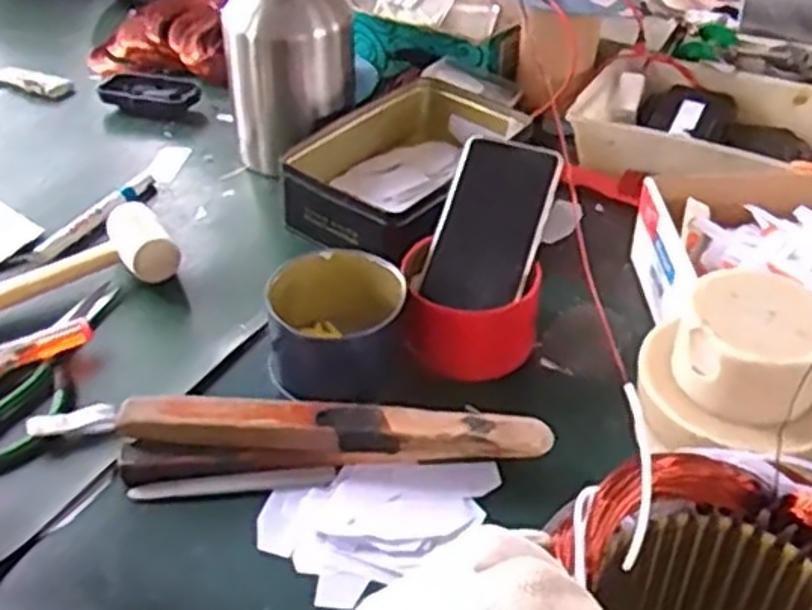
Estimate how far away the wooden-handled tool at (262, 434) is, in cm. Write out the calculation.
Edge pixels: (31, 417), (555, 444)
Physical size across the line of sight ≈ 34.8 cm
Size in the image = √((555 - 31)² + (444 - 417)²) = 525 px
Focal length ≈ 890 px
Distance from the camera = focal length × physical size / size in the image = 890 × 34.8 / 525 = 59.0 cm
